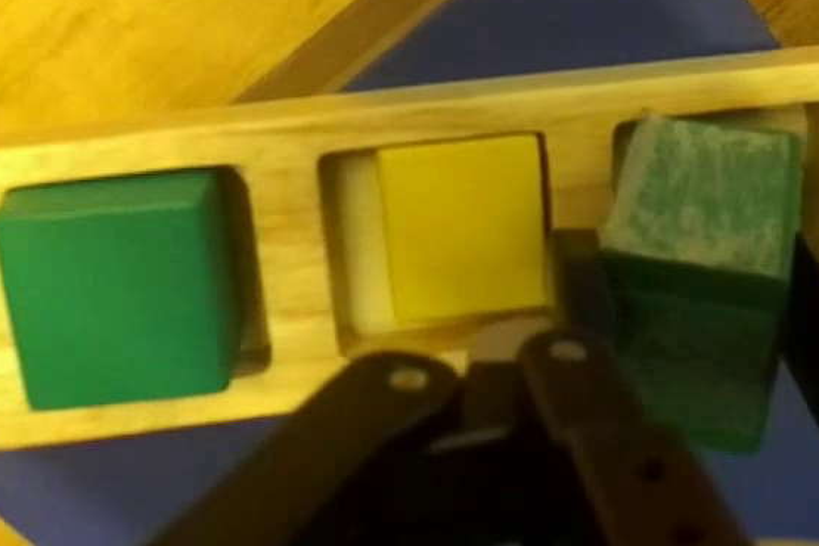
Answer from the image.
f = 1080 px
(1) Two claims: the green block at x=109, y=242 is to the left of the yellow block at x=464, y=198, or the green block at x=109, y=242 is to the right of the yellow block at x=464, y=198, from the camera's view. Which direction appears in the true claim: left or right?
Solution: left
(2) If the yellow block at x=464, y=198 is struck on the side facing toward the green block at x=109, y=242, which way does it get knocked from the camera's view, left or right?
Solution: right
